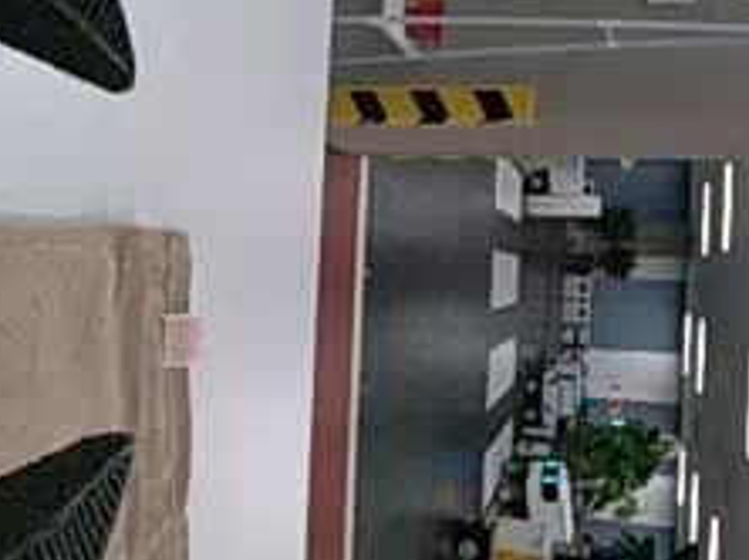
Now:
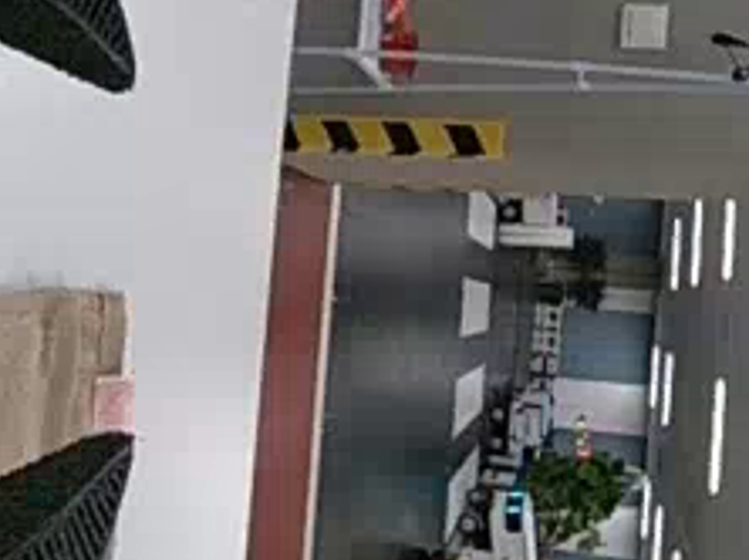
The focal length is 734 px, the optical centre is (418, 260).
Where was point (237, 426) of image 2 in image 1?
[295, 374]
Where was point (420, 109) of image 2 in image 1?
[447, 76]
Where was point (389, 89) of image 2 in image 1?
[416, 56]
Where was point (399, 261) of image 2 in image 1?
[428, 234]
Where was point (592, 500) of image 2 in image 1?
[628, 468]
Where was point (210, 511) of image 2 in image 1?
[274, 455]
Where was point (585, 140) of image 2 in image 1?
[615, 99]
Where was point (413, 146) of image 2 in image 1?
[441, 114]
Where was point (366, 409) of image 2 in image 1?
[400, 385]
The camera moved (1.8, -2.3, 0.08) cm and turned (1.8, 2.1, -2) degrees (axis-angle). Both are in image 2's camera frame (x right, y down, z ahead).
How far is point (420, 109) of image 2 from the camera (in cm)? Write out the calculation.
Same point in image 1: (447, 76)
Lens distortion: small
With the camera's turn undone = (447, 76) rotated by (-1.8, -2.1, 2) degrees = (426, 101)
Disparity in y = 101 - 109 = -8 px, too small to triangulate
Estimated depth ≈ 212.6 cm
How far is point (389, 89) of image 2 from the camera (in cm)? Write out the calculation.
Same point in image 1: (416, 56)
Lens distortion: small
With the camera's turn undone = (416, 56) rotated by (-1.8, -2.1, 2) degrees = (396, 80)
Disparity in y = 80 - 89 = -9 px, too small to triangulate
Estimated depth ≈ 208.0 cm
